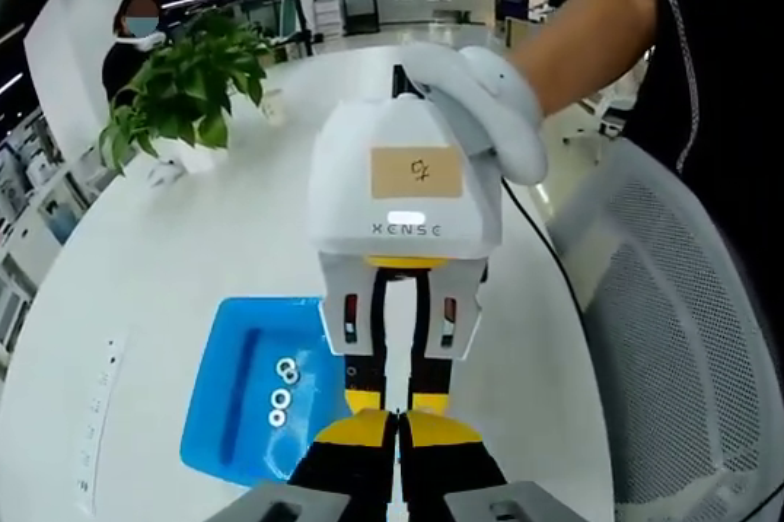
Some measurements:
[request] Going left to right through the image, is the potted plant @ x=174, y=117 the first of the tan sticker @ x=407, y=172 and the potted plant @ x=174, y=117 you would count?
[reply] Yes
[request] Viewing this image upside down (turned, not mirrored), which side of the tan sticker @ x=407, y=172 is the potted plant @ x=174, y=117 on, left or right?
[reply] Right
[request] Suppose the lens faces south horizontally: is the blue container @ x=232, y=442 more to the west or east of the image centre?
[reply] East
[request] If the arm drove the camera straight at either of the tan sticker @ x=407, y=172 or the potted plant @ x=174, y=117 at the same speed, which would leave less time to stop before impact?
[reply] The tan sticker
